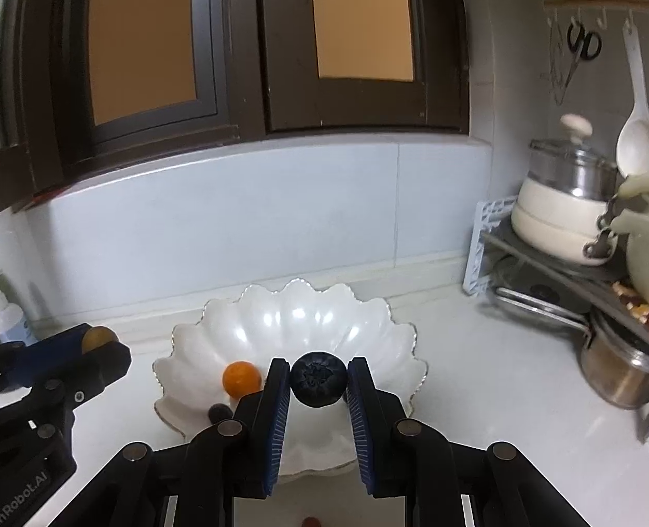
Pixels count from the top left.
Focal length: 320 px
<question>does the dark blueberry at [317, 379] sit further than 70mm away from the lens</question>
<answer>Yes</answer>
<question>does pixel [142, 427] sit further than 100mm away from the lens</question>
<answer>Yes</answer>
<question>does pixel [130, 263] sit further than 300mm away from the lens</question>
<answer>Yes</answer>
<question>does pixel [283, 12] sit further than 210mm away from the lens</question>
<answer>Yes</answer>
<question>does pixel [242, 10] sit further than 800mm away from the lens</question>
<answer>No</answer>
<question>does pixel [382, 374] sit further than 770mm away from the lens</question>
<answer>No</answer>
